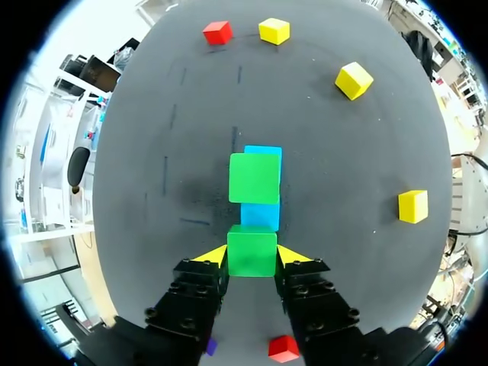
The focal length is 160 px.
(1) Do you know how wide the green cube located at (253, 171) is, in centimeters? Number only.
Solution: 2.9
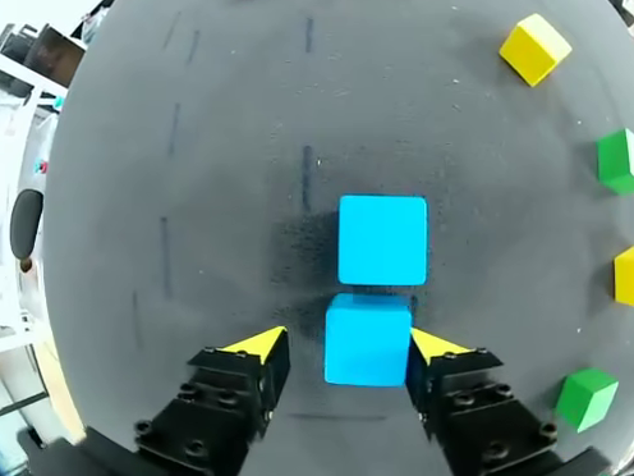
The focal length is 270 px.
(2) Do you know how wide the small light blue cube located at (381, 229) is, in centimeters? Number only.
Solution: 2.9
